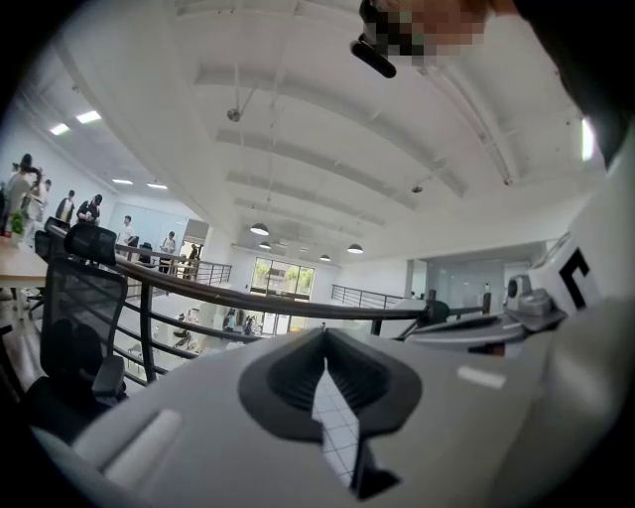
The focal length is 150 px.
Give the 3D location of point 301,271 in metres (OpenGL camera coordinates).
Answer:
(-0.889, -0.790, -6.722)

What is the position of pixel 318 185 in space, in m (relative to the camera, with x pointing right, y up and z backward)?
(-0.048, 1.918, -3.932)

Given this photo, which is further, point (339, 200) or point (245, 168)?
point (339, 200)

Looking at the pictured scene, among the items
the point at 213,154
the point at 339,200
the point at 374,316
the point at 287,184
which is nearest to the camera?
the point at 374,316

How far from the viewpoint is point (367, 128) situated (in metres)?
1.845

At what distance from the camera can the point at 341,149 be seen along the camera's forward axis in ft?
8.792

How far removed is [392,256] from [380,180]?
2.549m

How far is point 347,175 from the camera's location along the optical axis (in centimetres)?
326.3

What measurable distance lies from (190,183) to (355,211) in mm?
4633

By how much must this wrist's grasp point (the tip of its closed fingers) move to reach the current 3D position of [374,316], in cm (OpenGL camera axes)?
(33.5, -34.2, -77.4)

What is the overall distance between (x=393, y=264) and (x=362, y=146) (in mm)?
3697

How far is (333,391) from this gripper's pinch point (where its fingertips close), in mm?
549

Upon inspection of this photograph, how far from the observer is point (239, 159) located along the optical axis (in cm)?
307.7

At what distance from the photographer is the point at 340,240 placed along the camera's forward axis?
6.764m

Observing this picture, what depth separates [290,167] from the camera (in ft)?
10.943

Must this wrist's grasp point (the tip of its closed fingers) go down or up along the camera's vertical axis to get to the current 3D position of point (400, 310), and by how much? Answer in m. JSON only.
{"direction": "down", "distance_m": 0.356}

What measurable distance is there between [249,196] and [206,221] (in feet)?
5.326

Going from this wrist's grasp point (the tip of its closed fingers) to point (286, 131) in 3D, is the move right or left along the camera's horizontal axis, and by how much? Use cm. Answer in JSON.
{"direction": "left", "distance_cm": 67.0}

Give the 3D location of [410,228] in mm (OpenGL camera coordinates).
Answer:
(2848, 808, -4322)

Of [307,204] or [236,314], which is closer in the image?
[307,204]

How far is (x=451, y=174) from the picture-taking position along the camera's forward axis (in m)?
2.382

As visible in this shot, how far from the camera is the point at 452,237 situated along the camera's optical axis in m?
3.015

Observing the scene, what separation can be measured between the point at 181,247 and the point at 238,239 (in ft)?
7.801

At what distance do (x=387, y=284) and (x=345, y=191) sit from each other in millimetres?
3268

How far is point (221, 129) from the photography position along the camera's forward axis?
220.3 centimetres

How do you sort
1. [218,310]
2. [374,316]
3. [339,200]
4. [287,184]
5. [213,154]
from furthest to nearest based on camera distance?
[218,310] → [339,200] → [287,184] → [213,154] → [374,316]

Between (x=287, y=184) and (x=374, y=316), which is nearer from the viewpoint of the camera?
(x=374, y=316)
